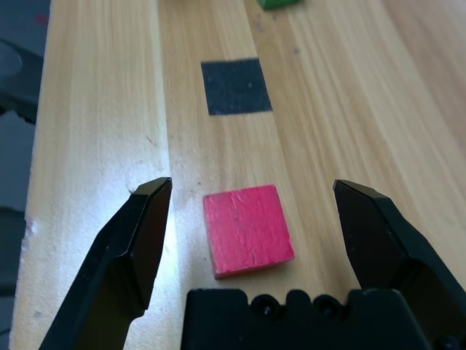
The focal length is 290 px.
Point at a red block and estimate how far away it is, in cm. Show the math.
Location: (248, 233)
Endpoints: (241, 190), (255, 268)
Apparent span = sqrt((255 - 241)^2 + (268 - 190)^2) = 79 px
True span ≈ 4.1 cm
Distance = focal length * true span / apparent span = 290 * 4.1 / 79 = 15.1 cm
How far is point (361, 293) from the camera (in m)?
0.061
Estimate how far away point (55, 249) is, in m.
0.164
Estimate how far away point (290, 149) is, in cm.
20.0
